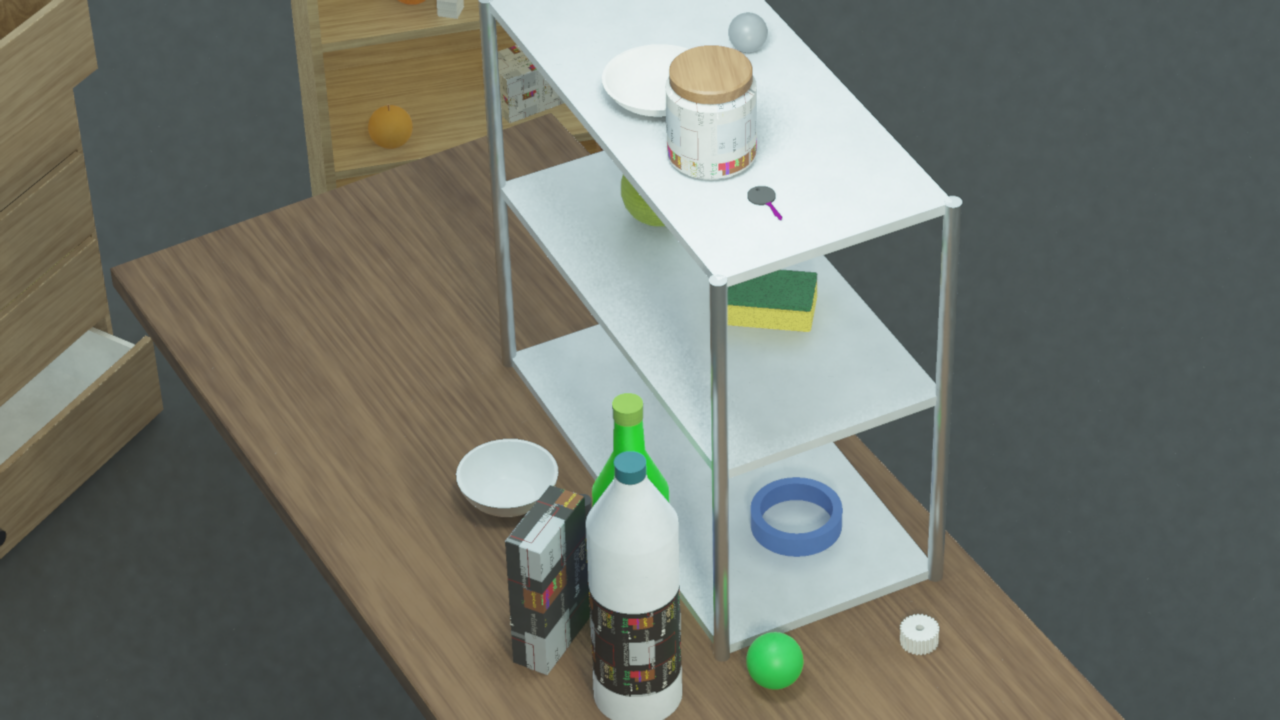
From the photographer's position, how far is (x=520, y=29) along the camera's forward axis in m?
3.35

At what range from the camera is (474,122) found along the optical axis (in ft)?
15.56

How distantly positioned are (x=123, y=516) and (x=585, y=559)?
4.253 ft

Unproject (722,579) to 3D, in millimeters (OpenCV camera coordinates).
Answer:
(81, 216, 3279)

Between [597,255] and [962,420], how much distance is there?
1.24 metres

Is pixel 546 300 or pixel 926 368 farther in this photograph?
pixel 926 368

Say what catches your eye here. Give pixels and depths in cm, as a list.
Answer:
- bowl (506, 476): 356.3 cm
- jar (711, 112): 309.9 cm

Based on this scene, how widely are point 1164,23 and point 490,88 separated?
6.881ft

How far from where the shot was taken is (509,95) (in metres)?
4.71

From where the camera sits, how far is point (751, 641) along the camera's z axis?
3367 mm

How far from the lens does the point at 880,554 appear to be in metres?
3.45

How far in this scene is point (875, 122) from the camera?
126.81 inches

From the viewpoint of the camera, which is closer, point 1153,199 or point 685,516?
point 685,516

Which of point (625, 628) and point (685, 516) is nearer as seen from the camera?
point (625, 628)

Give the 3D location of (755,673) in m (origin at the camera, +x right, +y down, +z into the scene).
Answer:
(0.114, 0.310, 3.296)

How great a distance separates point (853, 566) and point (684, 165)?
521 mm

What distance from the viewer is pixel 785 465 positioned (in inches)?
140.03

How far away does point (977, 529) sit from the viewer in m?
4.42
